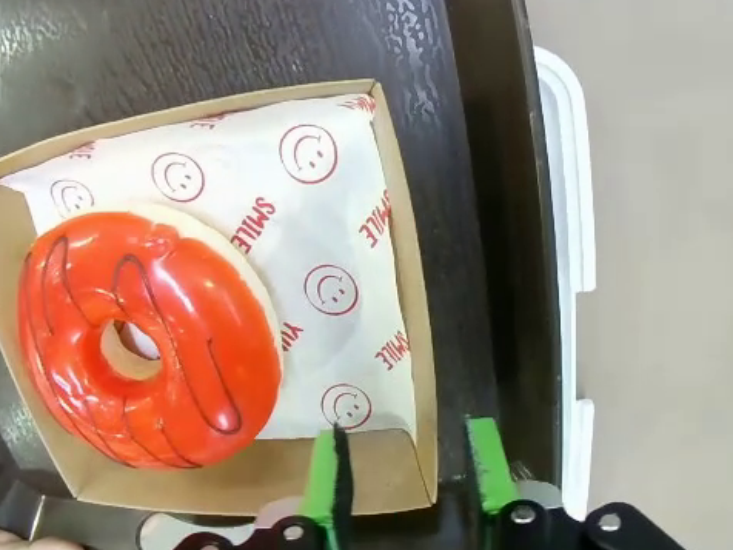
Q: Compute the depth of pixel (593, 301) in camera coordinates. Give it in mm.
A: 423 mm
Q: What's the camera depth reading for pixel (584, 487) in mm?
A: 460 mm
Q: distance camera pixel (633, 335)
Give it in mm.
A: 431 mm
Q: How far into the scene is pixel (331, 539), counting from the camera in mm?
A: 106 mm
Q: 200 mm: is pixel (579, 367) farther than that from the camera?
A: Yes
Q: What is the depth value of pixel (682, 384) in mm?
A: 446 mm
